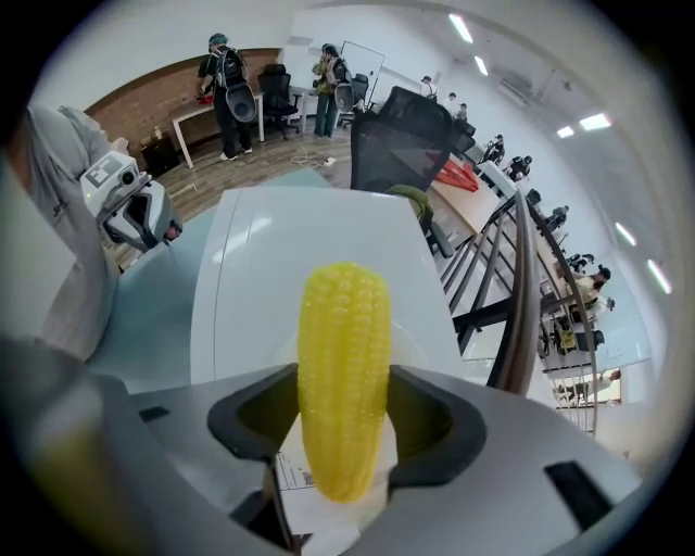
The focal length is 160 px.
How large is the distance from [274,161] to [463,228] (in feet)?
7.197

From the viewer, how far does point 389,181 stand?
74.1 centimetres

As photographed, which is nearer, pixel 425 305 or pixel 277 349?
pixel 277 349

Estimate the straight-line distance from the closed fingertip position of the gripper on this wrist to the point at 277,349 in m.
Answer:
0.062

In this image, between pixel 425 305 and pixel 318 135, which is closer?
pixel 425 305

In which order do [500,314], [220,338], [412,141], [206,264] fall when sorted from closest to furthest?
1. [220,338]
2. [206,264]
3. [500,314]
4. [412,141]

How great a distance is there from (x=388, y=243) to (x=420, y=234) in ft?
0.230

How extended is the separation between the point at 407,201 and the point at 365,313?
255 millimetres

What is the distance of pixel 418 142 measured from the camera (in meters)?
0.582

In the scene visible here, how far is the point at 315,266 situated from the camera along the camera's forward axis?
0.561ft

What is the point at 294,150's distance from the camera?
185.2 centimetres

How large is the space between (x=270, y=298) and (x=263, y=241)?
0.068 metres

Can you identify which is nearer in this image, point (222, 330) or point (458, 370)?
point (222, 330)

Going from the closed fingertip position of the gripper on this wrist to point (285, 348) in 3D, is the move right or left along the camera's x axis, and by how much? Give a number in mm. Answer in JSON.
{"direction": "left", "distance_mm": 49}

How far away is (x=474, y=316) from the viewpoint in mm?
487

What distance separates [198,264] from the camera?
1.227 ft

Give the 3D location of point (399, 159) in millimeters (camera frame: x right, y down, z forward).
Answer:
(238, -591, 647)

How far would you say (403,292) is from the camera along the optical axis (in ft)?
0.604

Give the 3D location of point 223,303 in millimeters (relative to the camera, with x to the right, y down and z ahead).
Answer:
(-121, 19, 135)

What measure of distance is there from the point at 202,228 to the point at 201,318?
1.616ft

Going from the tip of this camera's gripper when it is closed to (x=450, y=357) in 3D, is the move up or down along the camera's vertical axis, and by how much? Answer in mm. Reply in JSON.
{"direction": "down", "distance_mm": 35}

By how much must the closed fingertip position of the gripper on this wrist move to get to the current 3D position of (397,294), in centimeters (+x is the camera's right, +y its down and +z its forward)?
(6.3, -4.1, 7.5)

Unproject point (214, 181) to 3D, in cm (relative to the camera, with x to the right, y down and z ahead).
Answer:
(-152.8, -116.7, 137.7)

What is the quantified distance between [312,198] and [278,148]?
2571mm

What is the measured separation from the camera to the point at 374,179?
0.723 metres

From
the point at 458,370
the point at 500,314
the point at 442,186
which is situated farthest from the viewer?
the point at 442,186

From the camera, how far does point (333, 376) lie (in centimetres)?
8.9
